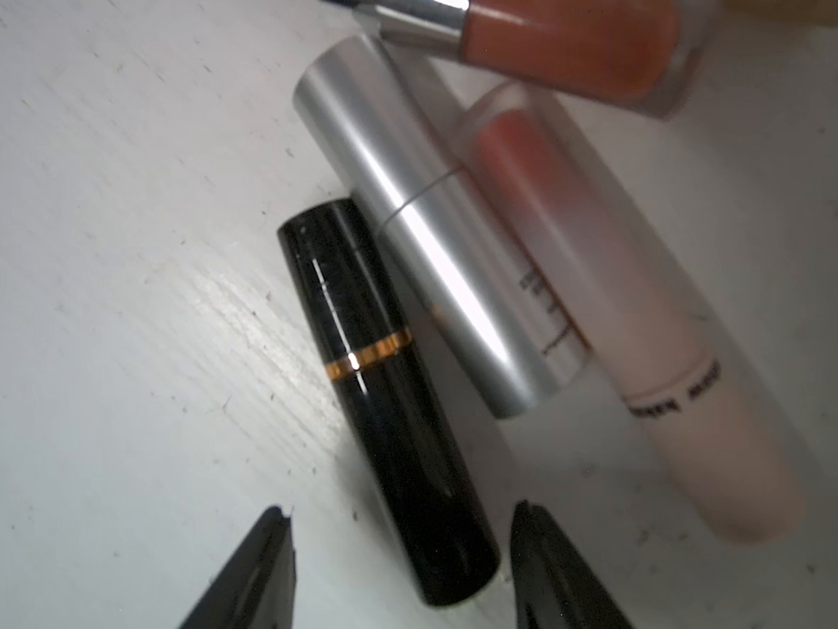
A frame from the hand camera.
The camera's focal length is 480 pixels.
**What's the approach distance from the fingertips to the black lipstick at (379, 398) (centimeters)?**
1.3 cm

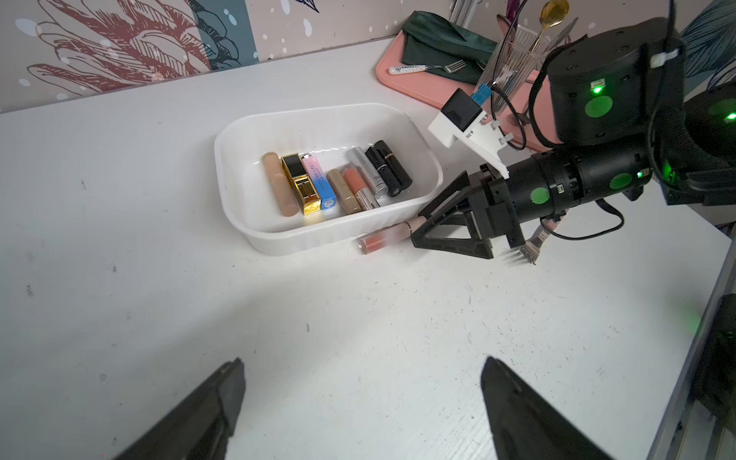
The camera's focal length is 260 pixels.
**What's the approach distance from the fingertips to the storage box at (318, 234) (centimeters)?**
17.6 cm

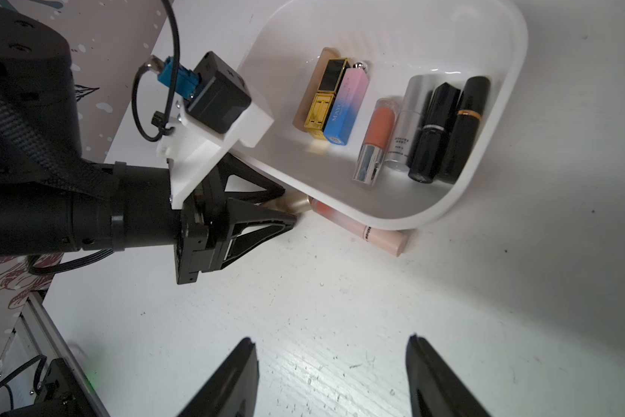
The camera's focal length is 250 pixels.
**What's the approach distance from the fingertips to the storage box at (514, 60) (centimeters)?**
10.6 cm

